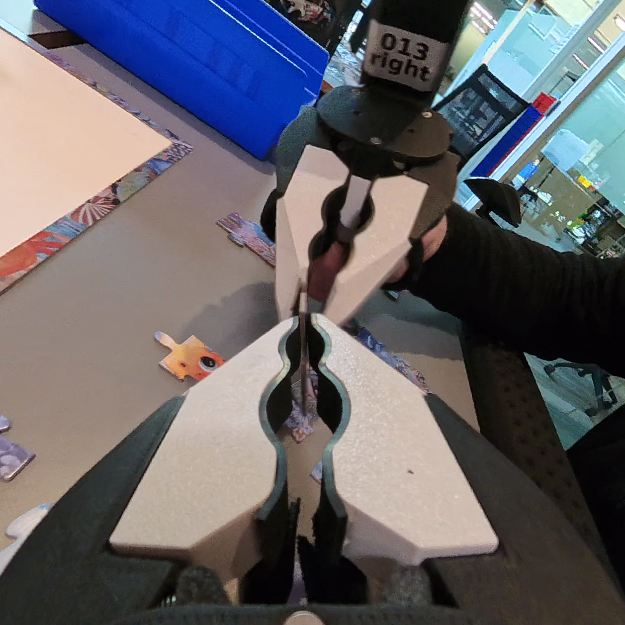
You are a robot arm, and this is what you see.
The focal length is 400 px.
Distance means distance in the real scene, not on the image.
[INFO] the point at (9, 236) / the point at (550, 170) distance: 494 centimetres.
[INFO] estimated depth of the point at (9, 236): 23 centimetres.
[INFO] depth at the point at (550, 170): 425 centimetres.
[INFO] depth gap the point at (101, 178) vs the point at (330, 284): 7 centimetres.
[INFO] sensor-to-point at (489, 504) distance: 7 centimetres.
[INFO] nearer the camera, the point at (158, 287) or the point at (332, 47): The point at (158, 287).
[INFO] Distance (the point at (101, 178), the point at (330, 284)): 20 centimetres.
